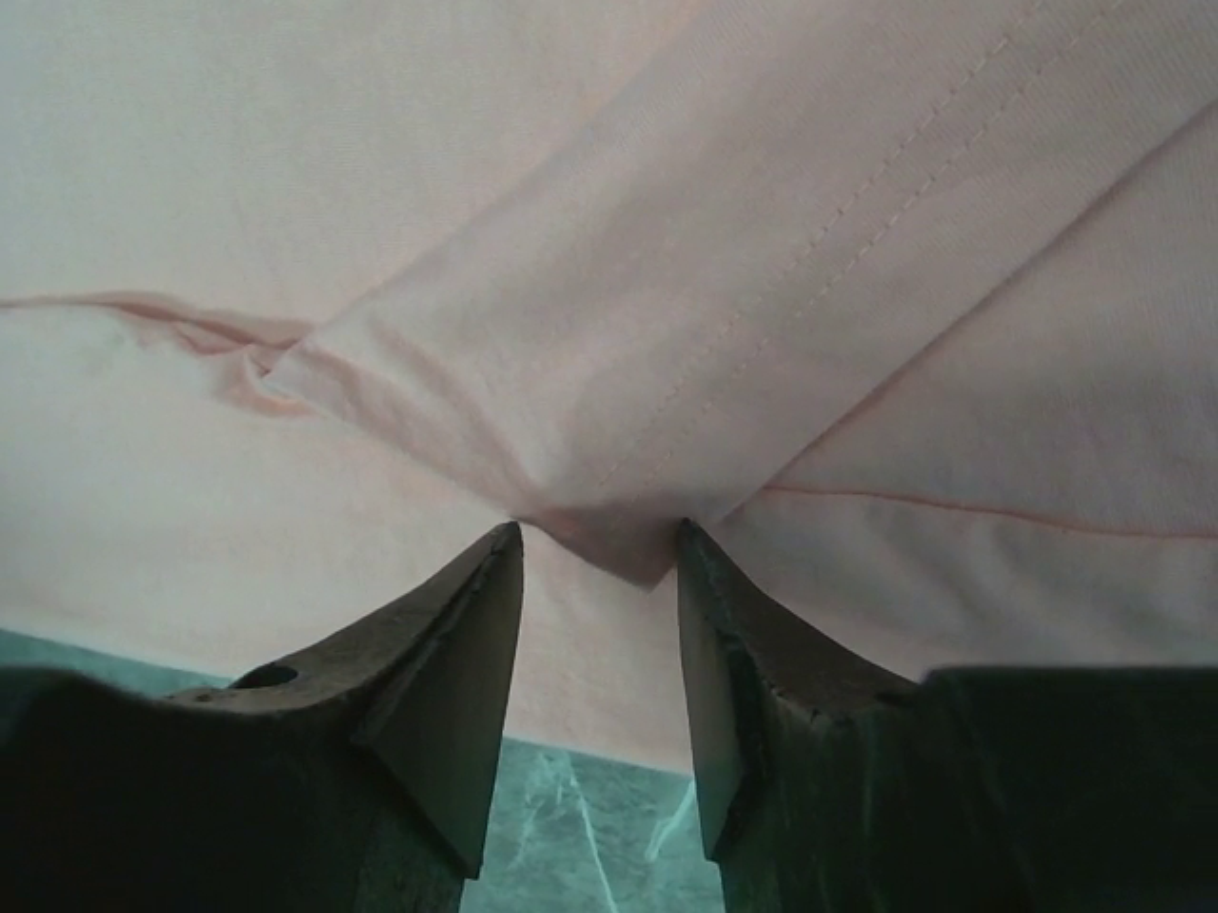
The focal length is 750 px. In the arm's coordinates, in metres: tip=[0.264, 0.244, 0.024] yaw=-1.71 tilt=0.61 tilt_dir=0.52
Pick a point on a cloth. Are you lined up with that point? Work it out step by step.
Cloth: pixel (844, 284)
Spot straight below the gripper: (621, 519)
Error right in the picture ≈ 0.040 m
Error up in the picture ≈ 0.052 m
Picture right, in the arm's axes = (cos(yaw), sin(yaw)) = (cos(-1.71), sin(-1.71)) = (-0.139, -0.990)
Picture up, in the arm's axes = (-sin(yaw), cos(yaw)) = (0.990, -0.139)
Move = error right · picture right + error up · picture up = 0.040 · (-0.139, -0.990) + 0.052 · (0.990, -0.139) = (0.046, -0.047) m
New position = tip + move = (0.264, 0.244) + (0.046, -0.047) = (0.310, 0.197) m
Length of the move = √(0.046² + (-0.047)²) = 0.066 m
Lined up (within 0.02 m)? 0.066 ≥ 0.02, so no
